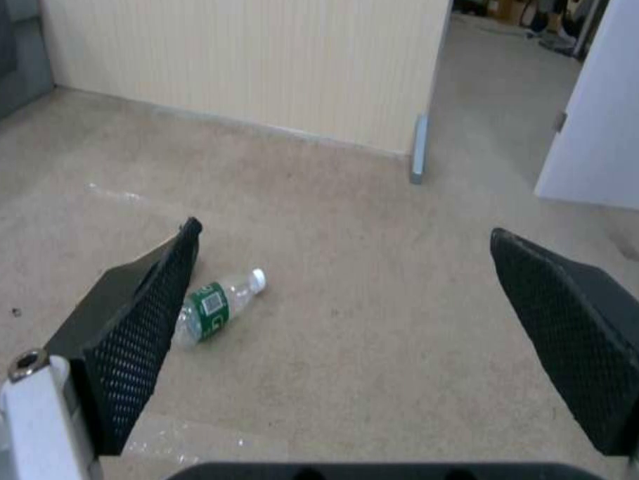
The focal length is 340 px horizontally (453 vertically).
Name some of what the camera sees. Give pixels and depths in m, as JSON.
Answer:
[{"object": "bottle", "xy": [218, 308], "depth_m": 0.562}]

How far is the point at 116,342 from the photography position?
77 millimetres

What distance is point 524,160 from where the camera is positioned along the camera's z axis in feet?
4.061

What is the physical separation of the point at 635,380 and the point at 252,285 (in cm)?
60.4

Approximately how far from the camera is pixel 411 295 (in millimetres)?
701

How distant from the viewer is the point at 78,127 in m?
1.017

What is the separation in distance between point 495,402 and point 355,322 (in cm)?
25.0

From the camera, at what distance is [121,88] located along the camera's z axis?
114.7cm

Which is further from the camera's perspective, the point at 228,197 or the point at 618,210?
the point at 618,210

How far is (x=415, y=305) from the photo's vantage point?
0.683m

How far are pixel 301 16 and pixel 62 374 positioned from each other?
105.8 centimetres

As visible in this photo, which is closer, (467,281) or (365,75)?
(467,281)

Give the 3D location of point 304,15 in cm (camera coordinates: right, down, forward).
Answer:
(-4.1, -48.3, 99.6)

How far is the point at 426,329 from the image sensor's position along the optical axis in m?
0.643

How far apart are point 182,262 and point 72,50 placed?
1331 millimetres

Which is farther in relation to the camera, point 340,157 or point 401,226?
point 340,157

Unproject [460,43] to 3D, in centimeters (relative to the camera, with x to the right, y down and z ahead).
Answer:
(101.8, -106.4, 249.2)

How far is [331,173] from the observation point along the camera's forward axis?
1002 mm
